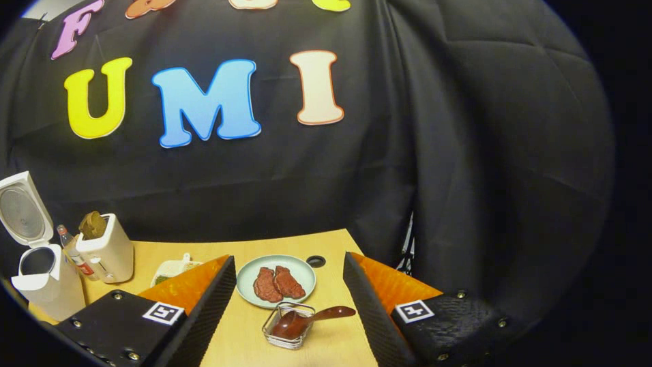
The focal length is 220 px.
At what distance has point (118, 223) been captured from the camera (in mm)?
435

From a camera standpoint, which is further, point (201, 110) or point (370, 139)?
point (370, 139)

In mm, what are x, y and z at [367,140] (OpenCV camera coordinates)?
(155, -176, 777)

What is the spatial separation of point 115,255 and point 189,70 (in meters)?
0.672

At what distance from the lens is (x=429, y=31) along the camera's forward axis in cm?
47.9

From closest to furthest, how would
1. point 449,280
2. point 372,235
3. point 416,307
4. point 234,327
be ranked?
point 416,307
point 234,327
point 449,280
point 372,235

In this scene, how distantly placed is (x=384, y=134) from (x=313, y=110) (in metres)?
0.286

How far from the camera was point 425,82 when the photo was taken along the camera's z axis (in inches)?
22.94

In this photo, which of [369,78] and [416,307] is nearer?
[416,307]

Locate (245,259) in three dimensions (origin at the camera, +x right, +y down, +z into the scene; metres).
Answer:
(-0.232, 0.265, 0.588)

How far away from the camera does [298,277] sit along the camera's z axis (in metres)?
0.527

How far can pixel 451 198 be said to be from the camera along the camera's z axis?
61.6cm

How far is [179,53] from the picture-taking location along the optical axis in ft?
1.490

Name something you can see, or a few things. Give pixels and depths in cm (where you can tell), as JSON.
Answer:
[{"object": "wooden spoon", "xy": [309, 319]}, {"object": "white toaster", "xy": [107, 251]}, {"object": "small bottle", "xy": [69, 247]}, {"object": "cooker", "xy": [37, 271]}, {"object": "sectioned dish", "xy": [170, 270], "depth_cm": 46.8}, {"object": "small square chopstick holder", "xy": [286, 331]}]

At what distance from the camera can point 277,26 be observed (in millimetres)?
548

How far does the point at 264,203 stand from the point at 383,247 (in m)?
0.547

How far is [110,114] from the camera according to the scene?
0.408 metres

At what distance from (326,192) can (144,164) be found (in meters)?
0.659
